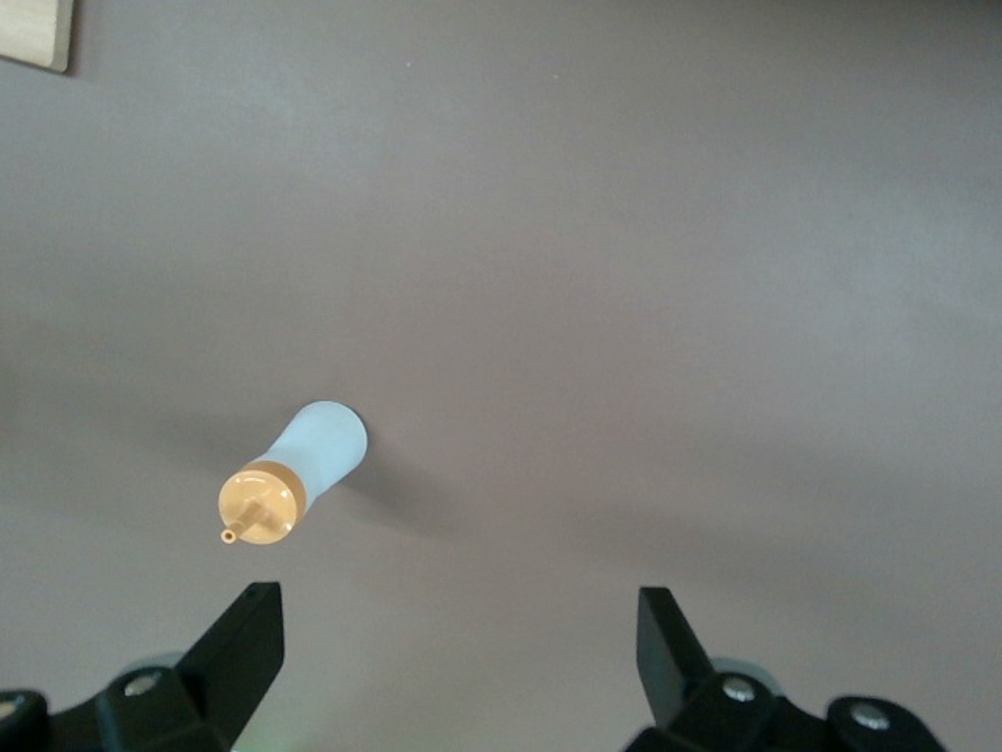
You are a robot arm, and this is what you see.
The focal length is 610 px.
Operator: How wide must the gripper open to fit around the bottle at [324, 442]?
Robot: 48 millimeters
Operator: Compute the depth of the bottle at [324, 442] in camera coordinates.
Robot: 470 millimeters
